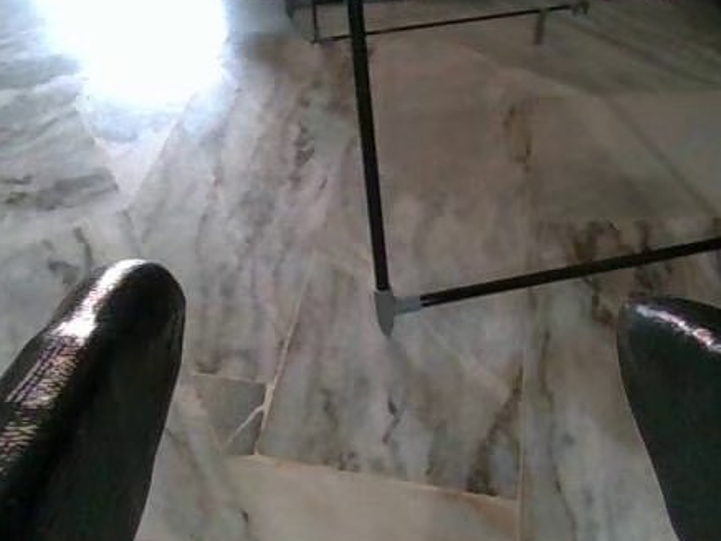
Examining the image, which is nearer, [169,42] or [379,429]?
[379,429]

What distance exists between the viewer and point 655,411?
9.1 cm

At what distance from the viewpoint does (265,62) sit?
122.4 centimetres

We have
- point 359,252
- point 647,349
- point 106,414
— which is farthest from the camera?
point 359,252

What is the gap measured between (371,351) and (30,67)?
862mm

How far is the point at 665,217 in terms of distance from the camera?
98.6 centimetres

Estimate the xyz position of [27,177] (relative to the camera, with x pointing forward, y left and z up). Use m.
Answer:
(1.034, 0.518, 0.144)

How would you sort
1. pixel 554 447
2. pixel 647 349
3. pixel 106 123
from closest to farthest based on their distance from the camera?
pixel 647 349 → pixel 554 447 → pixel 106 123

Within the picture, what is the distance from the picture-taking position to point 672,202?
1005mm

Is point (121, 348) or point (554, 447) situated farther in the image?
point (554, 447)

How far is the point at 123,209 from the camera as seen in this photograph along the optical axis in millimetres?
993

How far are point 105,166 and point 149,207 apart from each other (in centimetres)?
12.6

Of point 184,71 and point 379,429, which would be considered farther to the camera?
point 184,71

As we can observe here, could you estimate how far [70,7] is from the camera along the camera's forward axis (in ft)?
4.378

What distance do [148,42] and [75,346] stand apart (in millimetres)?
1319

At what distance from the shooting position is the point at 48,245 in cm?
94.8

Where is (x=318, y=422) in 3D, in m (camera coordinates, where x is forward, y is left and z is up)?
(0.785, 0.050, -0.179)

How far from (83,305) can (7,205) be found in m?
1.046

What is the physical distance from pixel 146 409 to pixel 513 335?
2.653ft

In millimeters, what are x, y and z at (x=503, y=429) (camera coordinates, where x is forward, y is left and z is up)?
(780, -167, -186)

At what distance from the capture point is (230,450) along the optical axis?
0.762 m

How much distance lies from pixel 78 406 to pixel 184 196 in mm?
983

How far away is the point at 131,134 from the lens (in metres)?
1.096
